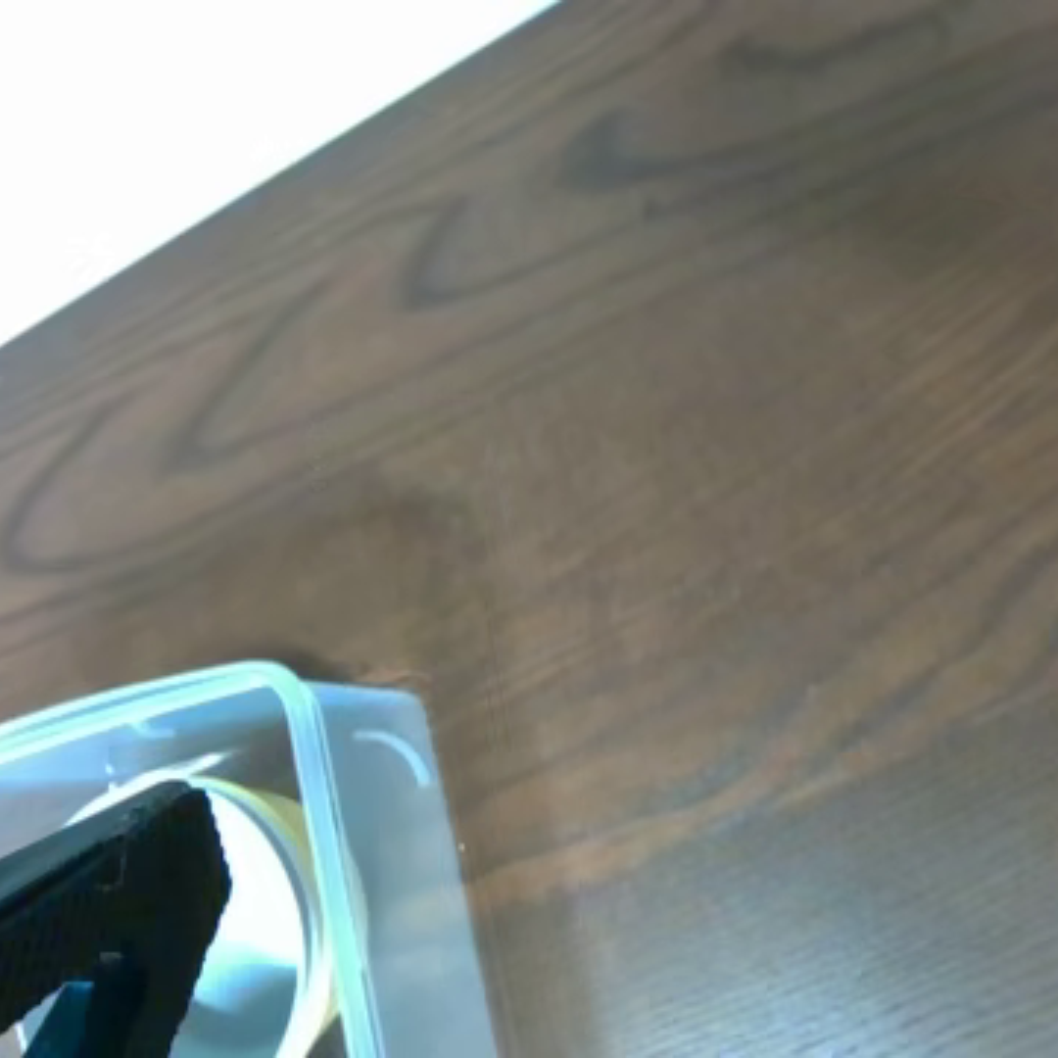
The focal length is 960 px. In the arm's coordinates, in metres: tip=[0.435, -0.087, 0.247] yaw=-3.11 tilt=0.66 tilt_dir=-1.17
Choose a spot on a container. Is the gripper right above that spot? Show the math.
Container: at (310, 762)
Going straight down, the gripper lands at: (865, 752)
Gap right in the image ≈ -0.156 m
Gap up in the image ≈ -0.001 m
Image right, in the arm's axes = (cos(yaw), sin(yaw)) = (cos(-3.11), sin(-3.11)) = (-1.000, -0.032)
Image up, in the arm's axes = (-sin(yaw), cos(yaw)) = (0.032, -1.000)
Move = gap right · image right + gap up · image up = -0.156 · (-1.000, -0.032) + (-0.001) · (0.032, -1.000) = (0.156, 0.006) m
Target = tip + move = (0.435, -0.087) + (0.156, 0.006) = (0.591, -0.081) m
Length of the move = √(0.156² + 0.006²) = 0.156 m
Lined up (within 0.02 m)? 0.156 ≥ 0.02, so no
